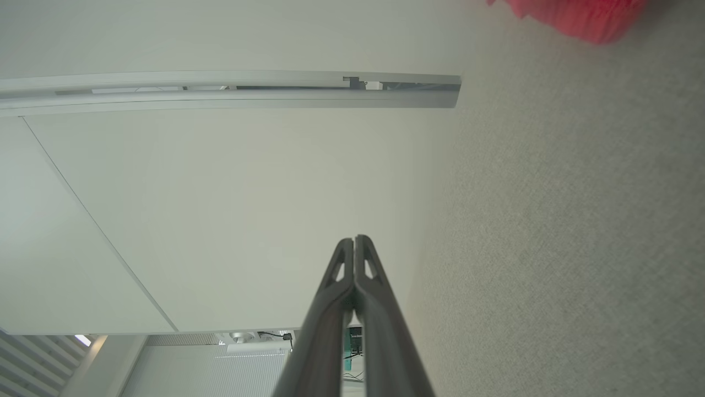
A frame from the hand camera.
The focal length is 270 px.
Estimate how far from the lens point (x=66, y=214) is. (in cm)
Maybe 75.0 cm.
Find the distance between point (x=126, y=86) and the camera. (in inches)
Looks like 22.7 in.
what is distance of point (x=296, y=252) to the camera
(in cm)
87.3 cm.
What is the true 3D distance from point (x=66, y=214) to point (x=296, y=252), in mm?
Just about 663 mm.
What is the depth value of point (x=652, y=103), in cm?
Looks like 11.4 cm.
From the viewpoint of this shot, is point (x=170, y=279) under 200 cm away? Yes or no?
yes
